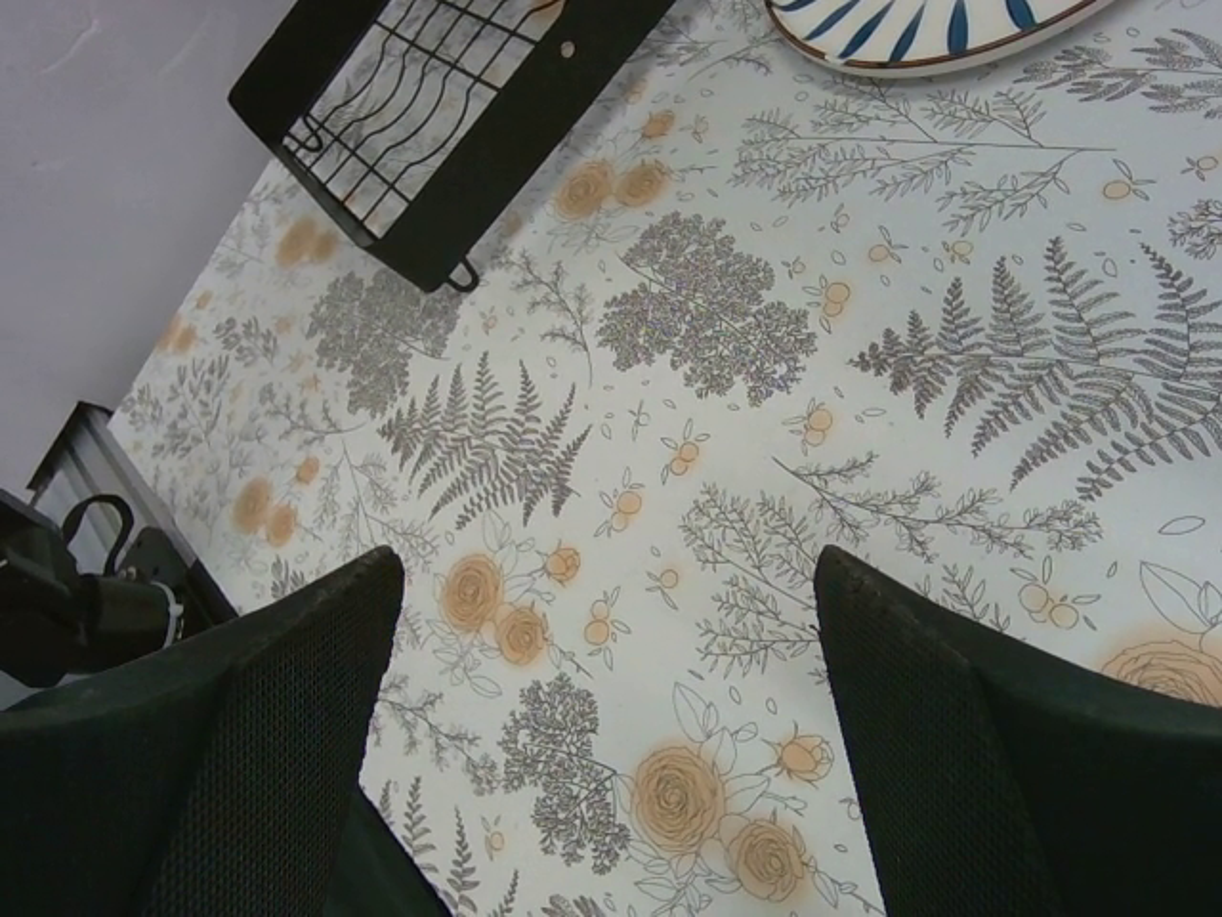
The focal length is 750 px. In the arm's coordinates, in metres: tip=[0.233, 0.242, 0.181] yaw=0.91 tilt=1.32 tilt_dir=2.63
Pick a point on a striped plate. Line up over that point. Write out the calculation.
Striped plate: pixel (867, 37)
Where the gripper would land: (836, 670)
Offset right in the image ≈ 0.054 m
Offset up in the image ≈ 0.287 m
Image right, in the arm's axes = (cos(yaw), sin(yaw)) = (cos(0.91), sin(0.91)) = (0.614, 0.790)
Image up, in the arm's axes = (-sin(yaw), cos(yaw)) = (-0.790, 0.614)
Move = offset right · image right + offset up · image up = 0.054 · (0.614, 0.790) + 0.287 · (-0.790, 0.614) = (-0.194, 0.219) m
New position = tip + move = (0.233, 0.242) + (-0.194, 0.219) = (0.039, 0.461) m
Length of the move = √((-0.194)² + 0.219²) = 0.293 m
Lined up to begin with (within 0.02 m)? 0.293 ≥ 0.02, so no
